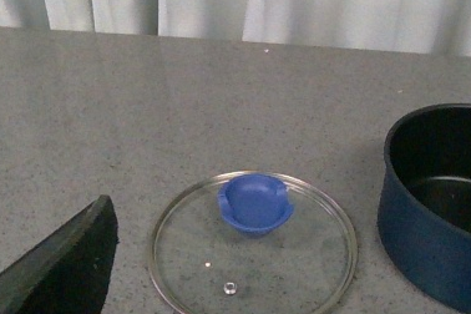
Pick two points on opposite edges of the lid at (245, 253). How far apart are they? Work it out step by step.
Actual size ≈ 16.7 cm
Edges: (148, 253), (356, 253)
Size in the image = 356 − 148 = 208 px
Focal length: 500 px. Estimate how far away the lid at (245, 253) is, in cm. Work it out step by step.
Depth = focal length × actual size / size in the image = 500 × 16.7 / 208 = 40.1 cm
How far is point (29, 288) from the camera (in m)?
0.072
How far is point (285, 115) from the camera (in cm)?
58.4
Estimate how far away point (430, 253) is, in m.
0.346
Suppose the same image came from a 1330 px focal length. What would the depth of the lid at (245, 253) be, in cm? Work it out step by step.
Depth = focal length × actual size / size in the image = 1330 × 16.7 / 208 = 106.8 cm
